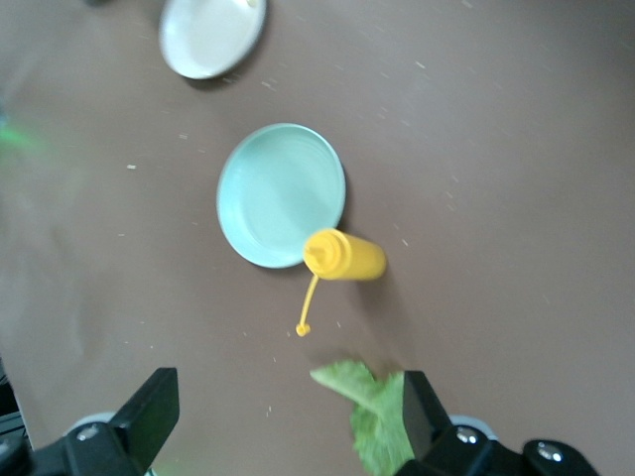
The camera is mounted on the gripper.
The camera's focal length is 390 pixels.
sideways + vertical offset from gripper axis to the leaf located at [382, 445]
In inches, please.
right 3.4, down 8.3
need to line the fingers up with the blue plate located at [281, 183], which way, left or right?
left
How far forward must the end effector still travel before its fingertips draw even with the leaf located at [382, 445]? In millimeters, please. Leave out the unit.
255
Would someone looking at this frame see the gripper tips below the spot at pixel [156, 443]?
no
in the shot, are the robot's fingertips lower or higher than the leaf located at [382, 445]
higher
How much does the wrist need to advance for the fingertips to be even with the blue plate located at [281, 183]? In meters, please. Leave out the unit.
0.397
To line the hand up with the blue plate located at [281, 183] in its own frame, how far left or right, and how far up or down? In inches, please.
left 1.6, up 3.7
